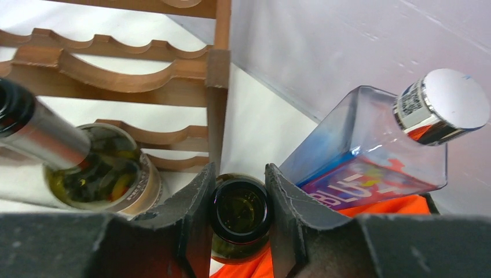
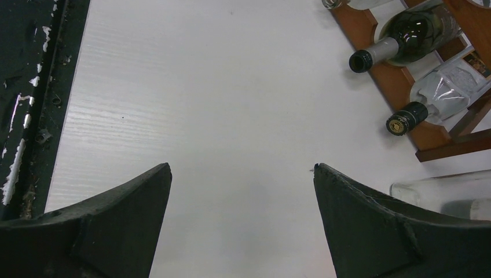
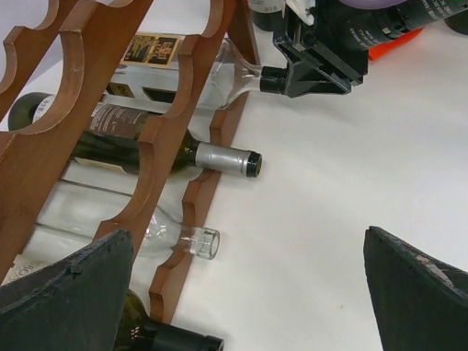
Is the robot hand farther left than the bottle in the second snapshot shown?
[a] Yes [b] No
a
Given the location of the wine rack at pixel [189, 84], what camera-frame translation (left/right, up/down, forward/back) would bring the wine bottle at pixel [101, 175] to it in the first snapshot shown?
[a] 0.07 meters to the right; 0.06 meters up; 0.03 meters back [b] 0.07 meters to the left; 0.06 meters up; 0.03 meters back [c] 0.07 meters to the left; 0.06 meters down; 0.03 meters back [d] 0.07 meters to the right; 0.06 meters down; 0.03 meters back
a
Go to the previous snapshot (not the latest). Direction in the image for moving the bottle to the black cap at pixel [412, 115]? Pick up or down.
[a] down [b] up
a
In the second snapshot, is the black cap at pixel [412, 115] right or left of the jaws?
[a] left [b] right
b
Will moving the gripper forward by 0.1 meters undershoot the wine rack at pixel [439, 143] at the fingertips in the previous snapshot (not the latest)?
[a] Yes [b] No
a
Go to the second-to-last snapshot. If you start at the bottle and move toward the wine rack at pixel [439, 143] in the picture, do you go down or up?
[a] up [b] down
b
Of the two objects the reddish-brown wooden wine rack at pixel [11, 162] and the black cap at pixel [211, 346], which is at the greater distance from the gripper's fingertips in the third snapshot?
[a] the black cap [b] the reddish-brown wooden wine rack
a
